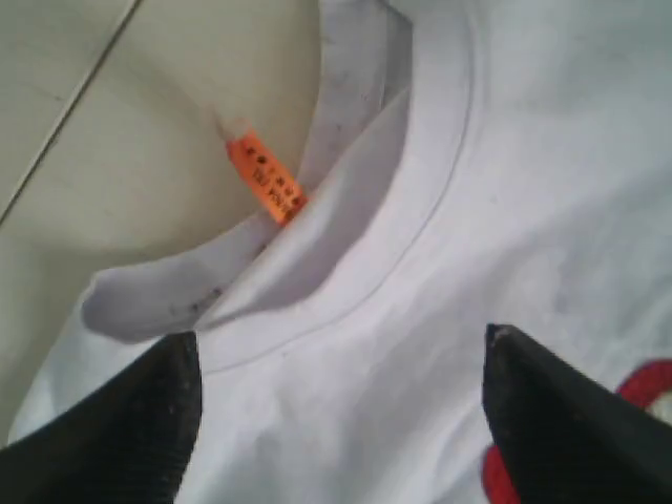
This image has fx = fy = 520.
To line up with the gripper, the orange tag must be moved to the right in this image.
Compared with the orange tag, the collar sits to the right in the photo.
